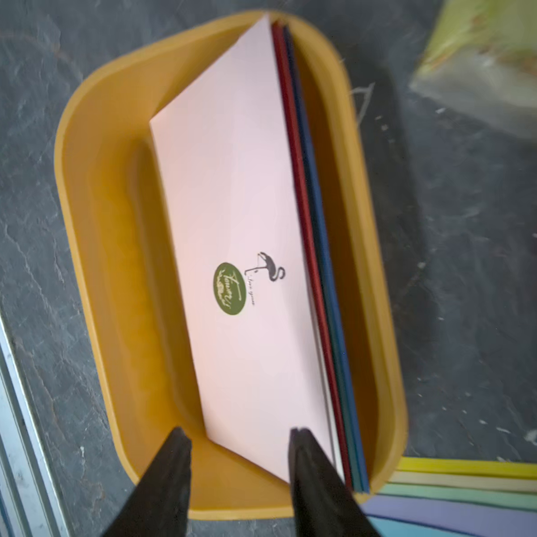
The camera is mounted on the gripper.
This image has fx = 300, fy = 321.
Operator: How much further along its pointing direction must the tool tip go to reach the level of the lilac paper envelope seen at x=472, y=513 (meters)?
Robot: The lilac paper envelope seen at x=472, y=513: 0.055 meters.
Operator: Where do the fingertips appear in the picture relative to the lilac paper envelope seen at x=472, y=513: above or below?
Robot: The fingertips appear above the lilac paper envelope seen at x=472, y=513 in the picture.
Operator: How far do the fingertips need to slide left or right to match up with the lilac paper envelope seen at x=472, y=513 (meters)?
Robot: Looks like 0.157 meters right.
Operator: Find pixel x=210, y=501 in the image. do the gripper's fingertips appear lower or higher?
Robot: In the image, the gripper's fingertips appear higher than pixel x=210, y=501.
